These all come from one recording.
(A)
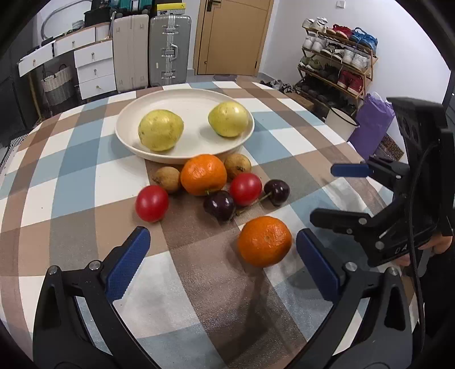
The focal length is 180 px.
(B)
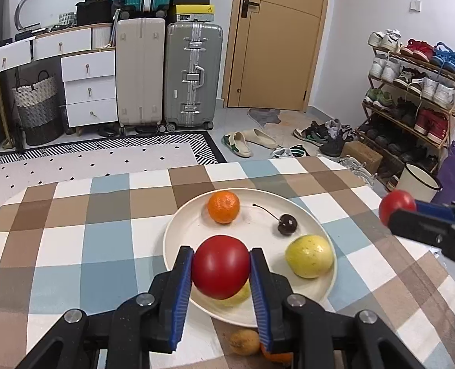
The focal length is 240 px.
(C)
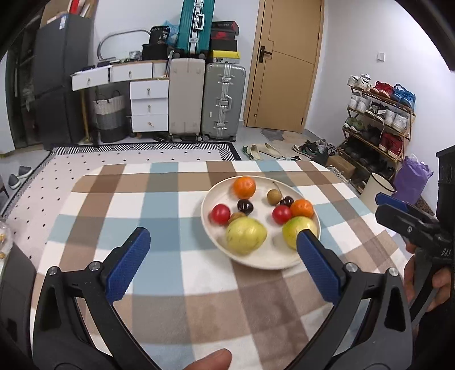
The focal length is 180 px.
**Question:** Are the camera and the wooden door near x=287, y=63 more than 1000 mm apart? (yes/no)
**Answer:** yes

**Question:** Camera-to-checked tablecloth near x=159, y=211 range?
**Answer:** approx. 276 mm

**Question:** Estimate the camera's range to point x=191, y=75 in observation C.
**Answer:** approx. 1248 mm

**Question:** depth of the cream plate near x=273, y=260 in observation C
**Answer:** approx. 219 mm

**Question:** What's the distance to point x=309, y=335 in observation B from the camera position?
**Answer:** approx. 60 mm

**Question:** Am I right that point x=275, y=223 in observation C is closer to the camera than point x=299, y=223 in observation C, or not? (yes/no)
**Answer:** no

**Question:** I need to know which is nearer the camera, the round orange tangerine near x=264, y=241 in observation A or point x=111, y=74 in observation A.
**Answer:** the round orange tangerine near x=264, y=241 in observation A

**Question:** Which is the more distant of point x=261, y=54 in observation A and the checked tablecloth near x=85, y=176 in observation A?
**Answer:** point x=261, y=54 in observation A

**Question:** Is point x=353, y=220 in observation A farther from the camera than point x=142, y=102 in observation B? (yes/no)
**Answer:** no

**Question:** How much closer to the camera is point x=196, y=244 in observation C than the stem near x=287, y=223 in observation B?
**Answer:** 62 mm

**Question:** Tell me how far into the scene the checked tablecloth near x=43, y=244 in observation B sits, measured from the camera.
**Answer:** approx. 233 mm

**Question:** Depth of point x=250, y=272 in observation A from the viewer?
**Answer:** approx. 128 mm

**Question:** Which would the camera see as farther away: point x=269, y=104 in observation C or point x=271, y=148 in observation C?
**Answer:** point x=269, y=104 in observation C

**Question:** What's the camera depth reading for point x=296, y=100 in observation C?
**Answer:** approx. 2005 mm

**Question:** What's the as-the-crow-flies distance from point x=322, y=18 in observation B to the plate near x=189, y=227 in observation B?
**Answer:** approx. 2423 mm

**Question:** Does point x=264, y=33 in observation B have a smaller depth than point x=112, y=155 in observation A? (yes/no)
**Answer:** no

